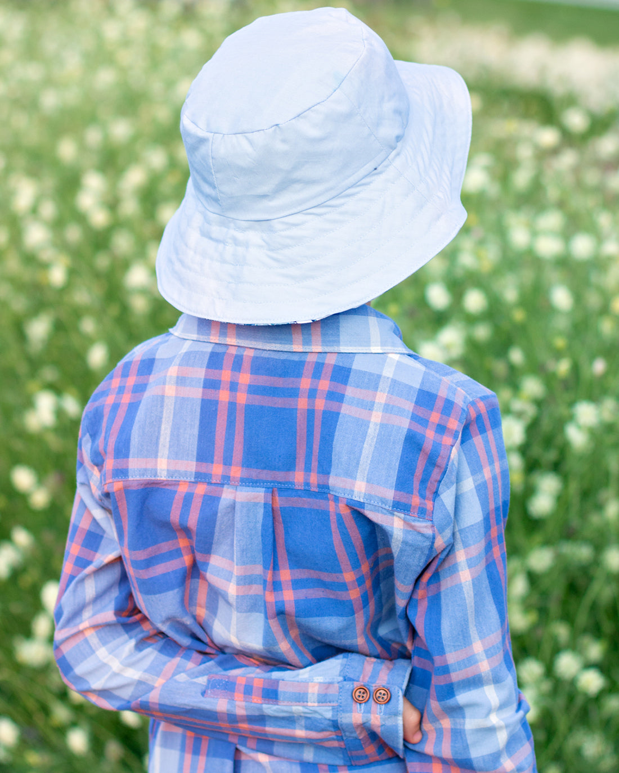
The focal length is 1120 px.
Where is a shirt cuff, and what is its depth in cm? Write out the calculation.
Position in the image: (372, 707)
Edge pixels: (369, 762), (376, 657)
Size in pixels = √((376 − 369)² + (762 − 657)²) = 105 px
Real size ≈ 8.0 cm
Depth = focal length × real size / size in pixels = 1120 × 8.0 / 105 = 85.3 cm
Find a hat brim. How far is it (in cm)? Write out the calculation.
Position in the image: (333, 228)
Edge pixels: (180, 309), (467, 149)
Size in pixels = √((467 − 180)² + (309 − 149)²) = 329 px
Real size ≈ 24.2 cm
Depth = focal length × real size / size in pixels = 1120 × 24.2 / 329 = 82.4 cm
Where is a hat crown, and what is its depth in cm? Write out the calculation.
Position in the image: (291, 113)
Edge pixels: (193, 183), (385, 47)
Size in pixels = √((385 − 193)² + (183 − 47)²) = 235 px
Real size ≈ 16.7 cm
Depth = focal length × real size / size in pixels = 1120 × 16.7 / 235 = 79.6 cm
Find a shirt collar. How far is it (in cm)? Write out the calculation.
Position in the image: (304, 333)
Edge pixels: (170, 331), (399, 333)
Size in pixels = √((399 − 170)² + (333 − 331)²) = 229 px
Real size ≈ 16.9 cm
Depth = focal length × real size / size in pixels = 1120 × 16.9 / 229 = 82.7 cm
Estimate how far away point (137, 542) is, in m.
0.879
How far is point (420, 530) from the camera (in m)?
0.806
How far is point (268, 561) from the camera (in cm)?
84.6
